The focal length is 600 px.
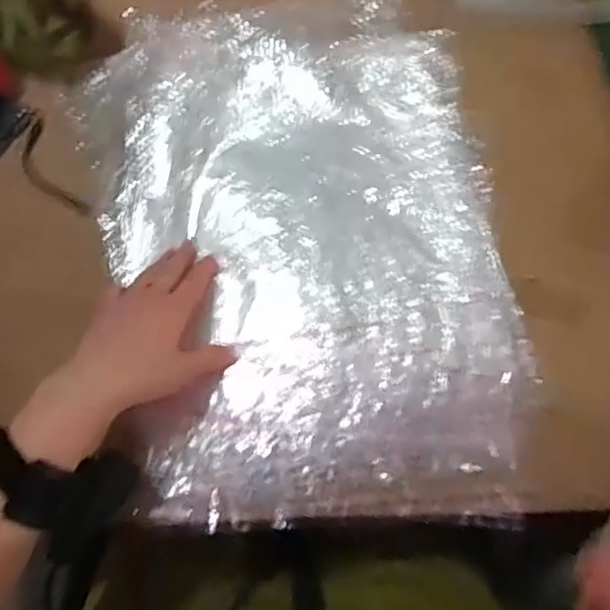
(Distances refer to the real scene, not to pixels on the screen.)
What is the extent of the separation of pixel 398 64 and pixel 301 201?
0.645ft

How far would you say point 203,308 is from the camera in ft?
1.75

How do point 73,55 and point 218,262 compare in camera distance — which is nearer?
point 218,262

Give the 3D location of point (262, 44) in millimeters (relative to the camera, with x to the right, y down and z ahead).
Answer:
(-47, -292, 625)

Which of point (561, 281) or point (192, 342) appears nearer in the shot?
point (192, 342)

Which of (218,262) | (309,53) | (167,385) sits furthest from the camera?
(309,53)

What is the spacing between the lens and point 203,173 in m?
0.59

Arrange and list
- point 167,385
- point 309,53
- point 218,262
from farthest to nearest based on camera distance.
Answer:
point 309,53
point 218,262
point 167,385

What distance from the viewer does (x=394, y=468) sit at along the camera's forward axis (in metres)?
0.52

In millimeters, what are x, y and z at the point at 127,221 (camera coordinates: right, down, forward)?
(-173, -86, 583)

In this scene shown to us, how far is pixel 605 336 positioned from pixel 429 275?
0.17 m

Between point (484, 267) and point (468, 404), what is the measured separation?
0.388ft

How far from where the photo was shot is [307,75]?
0.62 metres

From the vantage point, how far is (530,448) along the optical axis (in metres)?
0.53

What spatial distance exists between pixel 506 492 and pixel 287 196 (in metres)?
0.31

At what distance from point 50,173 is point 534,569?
0.60 m

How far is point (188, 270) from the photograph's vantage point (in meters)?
0.55

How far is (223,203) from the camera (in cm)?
58.2

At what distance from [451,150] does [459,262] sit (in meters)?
0.12

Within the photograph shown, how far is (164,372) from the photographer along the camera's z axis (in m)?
0.47

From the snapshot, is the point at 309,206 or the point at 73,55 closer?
the point at 309,206

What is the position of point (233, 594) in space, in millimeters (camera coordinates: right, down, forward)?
(-63, 242, 595)

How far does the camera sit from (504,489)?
51.9cm
